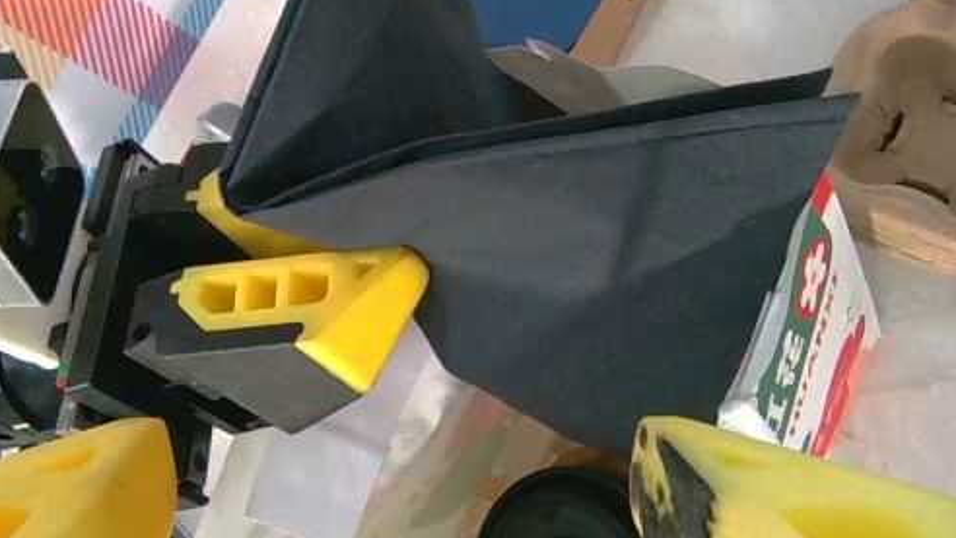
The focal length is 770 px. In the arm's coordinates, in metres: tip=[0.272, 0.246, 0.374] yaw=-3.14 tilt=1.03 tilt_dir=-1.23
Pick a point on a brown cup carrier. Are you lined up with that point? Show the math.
Brown cup carrier: at (923, 166)
Going straight down, the gripper lands at: (762, 533)
Error right in the image ≈ 0.108 m
Error up in the image ≈ 0.150 m
Image right, in the arm's axes = (cos(yaw), sin(yaw)) = (cos(-3.14), sin(-3.14)) = (-1.000, -0.002)
Image up, in the arm's axes = (-sin(yaw), cos(yaw)) = (0.002, -1.000)
Move = error right × image right + error up × image up = 0.108 × (-1.000, -0.002) + 0.150 × (0.002, -1.000) = (-0.108, -0.150) m
Goal = tip + move = (0.272, 0.246) + (-0.108, -0.150) = (0.164, 0.096) m
Length of the move = √((-0.108)² + (-0.150)²) = 0.185 m
Lined up (within 0.02 m)? 0.185 ≥ 0.02, so no
